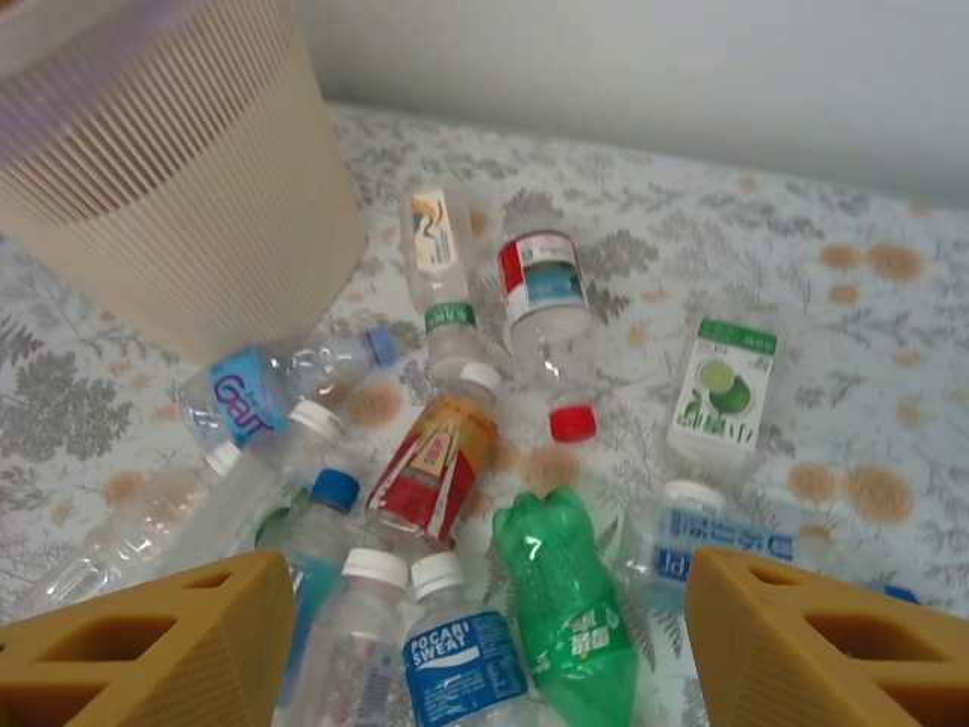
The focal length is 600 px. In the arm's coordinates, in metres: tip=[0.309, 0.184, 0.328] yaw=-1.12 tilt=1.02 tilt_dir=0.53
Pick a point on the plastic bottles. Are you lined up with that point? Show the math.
Plastic bottles: pixel (565, 605)
Spot straight below the gripper: (555, 685)
Offset right in the picture ≈ 0.009 m
Offset up in the picture ≈ 0.039 m
Picture right, in the arm's axes = (cos(yaw), sin(yaw)) = (cos(-1.12), sin(-1.12)) = (0.436, -0.900)
Picture up, in the arm's axes = (-sin(yaw), cos(yaw)) = (0.900, 0.436)
Move = offset right * picture right + offset up * picture up = 0.009 * (0.436, -0.900) + 0.039 * (0.900, 0.436) = (0.039, 0.009) m
New position = tip + move = (0.309, 0.184) + (0.039, 0.009) = (0.348, 0.193) m
Distance to move = sqrt(0.039^2 + 0.009^2) = 0.040 m
Lined up (within 0.02 m)? 0.040 >= 0.02, so no
